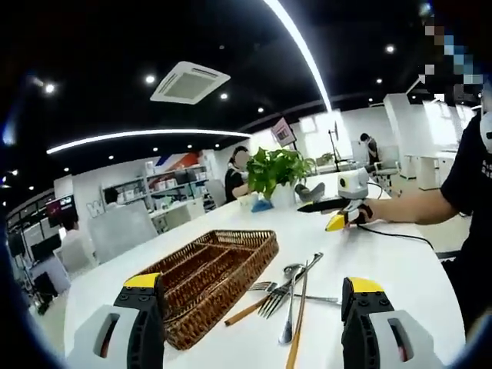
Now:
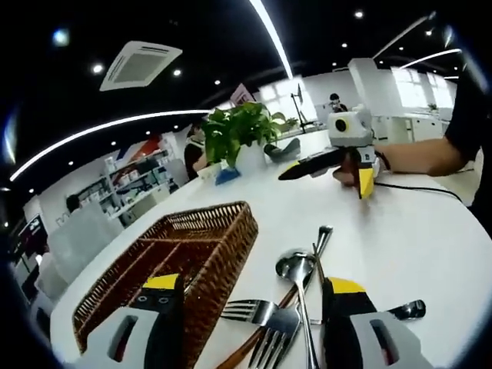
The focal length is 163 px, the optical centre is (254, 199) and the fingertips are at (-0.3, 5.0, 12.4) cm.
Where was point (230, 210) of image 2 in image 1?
[263, 234]
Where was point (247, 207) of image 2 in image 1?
[274, 234]
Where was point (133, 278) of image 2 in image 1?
[186, 267]
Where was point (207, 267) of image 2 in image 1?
[245, 264]
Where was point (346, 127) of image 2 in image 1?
[345, 185]
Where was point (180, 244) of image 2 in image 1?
[229, 249]
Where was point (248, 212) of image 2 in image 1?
[274, 238]
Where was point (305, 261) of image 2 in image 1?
[301, 269]
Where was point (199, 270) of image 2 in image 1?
[238, 267]
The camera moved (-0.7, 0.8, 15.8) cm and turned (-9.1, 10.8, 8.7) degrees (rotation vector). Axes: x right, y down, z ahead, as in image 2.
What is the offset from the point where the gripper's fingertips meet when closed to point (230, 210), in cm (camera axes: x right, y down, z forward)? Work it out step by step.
Same point in image 1: (263, 234)
Lens distortion: small
Corrected for the turn = (263, 234) rotated by (9.1, -10.8, -8.7) degrees = (236, 208)
Shift in x = 236 - 230 = 6 px, too small to triangulate
Depth by eye ≈ 28.1 cm
Right of the camera = (x - centre x) * depth / focal length = (230 - 254) * 28.1 / 163 = -4.1 cm
Down from the camera = (y - centre y) * depth / focal length = (210 - 199) * 28.1 / 163 = 1.9 cm
From the fingertips = (right, down, depth) - fingertips = (-4.1, 1.9, 28.1) - (-0.3, 5.0, 12.4) = (-3.8, -3.1, 15.7) cm
If I closed now, would that point be between the fingertips? no
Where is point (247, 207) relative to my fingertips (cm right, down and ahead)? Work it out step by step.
Same point in image 1: (274, 234)
Lens distortion: small
Corrected for the turn = (274, 234) rotated by (9.1, -10.8, -8.7) degrees = (246, 206)
Shift in x = 246 - 247 = -1 px, too small to triangulate
Depth by eye ≈ 24.6 cm
Right of the camera = (x - centre x) * depth / focal length = (247 - 254) * 24.6 / 163 = -1.1 cm
Down from the camera = (y - centre y) * depth / focal length = (207 - 199) * 24.6 / 163 = 1.2 cm
From the fingertips = (right, down, depth) - fingertips = (-1.1, 1.2, 24.6) - (-0.3, 5.0, 12.4) = (-0.8, -3.8, 12.2) cm
If I closed now, would that point be between the fingertips? no
